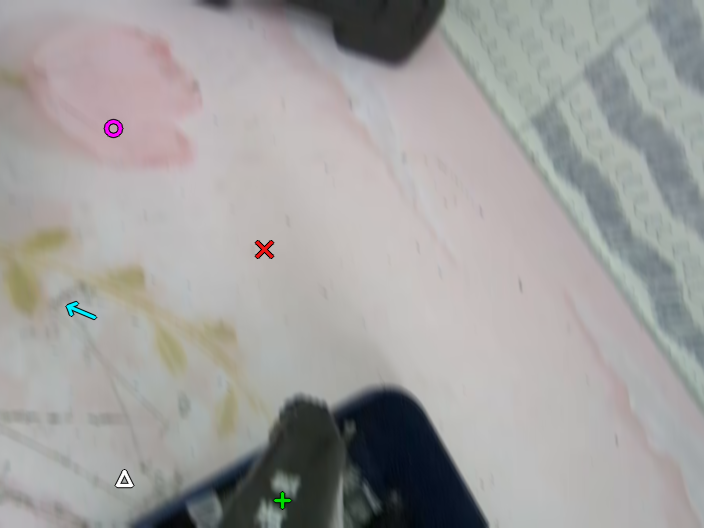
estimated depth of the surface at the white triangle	22.4 cm
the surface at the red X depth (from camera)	32.6 cm
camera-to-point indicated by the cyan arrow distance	24.5 cm
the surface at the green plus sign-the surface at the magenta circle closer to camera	The surface at the green plus sign
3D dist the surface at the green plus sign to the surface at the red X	24.3 cm
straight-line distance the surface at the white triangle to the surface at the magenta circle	19.2 cm
